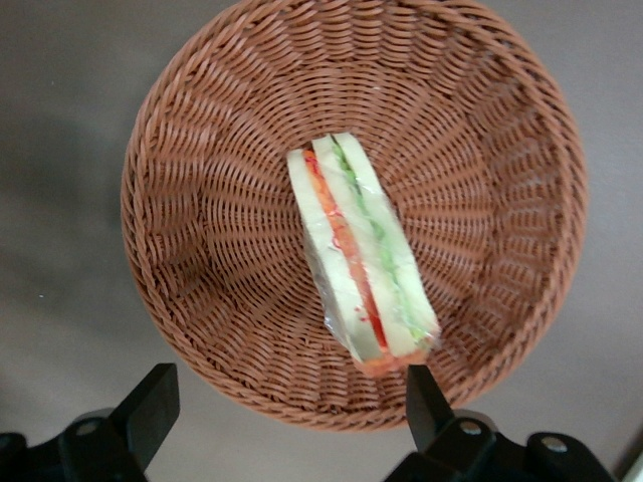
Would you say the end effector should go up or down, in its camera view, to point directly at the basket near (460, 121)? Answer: up
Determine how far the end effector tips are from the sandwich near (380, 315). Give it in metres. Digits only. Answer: 0.053
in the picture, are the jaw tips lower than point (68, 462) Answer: no
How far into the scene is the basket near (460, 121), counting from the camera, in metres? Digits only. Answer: 0.270
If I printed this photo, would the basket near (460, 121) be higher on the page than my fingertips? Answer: yes
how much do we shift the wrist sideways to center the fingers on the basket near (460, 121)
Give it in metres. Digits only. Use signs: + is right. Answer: 0.108
